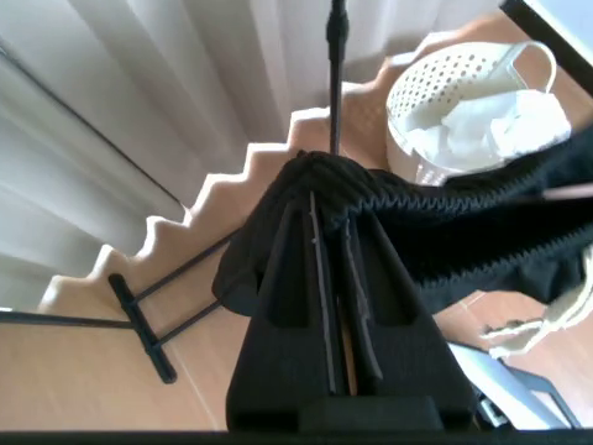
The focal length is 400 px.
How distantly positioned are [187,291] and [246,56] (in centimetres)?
78.3

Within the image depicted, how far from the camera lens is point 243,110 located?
113.6 centimetres

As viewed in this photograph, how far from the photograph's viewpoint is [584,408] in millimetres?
1143

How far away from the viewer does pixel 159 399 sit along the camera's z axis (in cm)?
122.5

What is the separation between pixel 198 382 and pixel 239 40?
3.207ft

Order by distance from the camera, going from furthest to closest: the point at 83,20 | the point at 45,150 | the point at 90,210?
1. the point at 90,210
2. the point at 45,150
3. the point at 83,20

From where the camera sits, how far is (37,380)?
50.49 inches

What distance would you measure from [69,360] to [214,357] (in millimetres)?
484

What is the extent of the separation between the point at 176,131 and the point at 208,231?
0.429m

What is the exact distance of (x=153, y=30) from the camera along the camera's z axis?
755mm

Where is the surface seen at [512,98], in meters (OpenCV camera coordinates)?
(0.577, -0.333, 1.070)

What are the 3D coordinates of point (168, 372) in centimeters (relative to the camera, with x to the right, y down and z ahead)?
(-39.8, 46.8, 124.3)

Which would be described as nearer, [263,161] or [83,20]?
[83,20]

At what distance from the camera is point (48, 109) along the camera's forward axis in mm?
766

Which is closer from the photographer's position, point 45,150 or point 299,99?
point 45,150

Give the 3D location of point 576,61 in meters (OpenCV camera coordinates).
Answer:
(0.995, -0.574, 1.416)

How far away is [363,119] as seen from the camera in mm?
1452

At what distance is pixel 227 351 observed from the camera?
1254 mm

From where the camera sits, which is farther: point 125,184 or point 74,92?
point 125,184

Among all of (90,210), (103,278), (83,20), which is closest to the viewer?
(83,20)

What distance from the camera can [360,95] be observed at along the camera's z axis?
4.841 feet

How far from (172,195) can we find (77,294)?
0.505 m

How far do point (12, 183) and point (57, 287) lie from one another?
652 millimetres
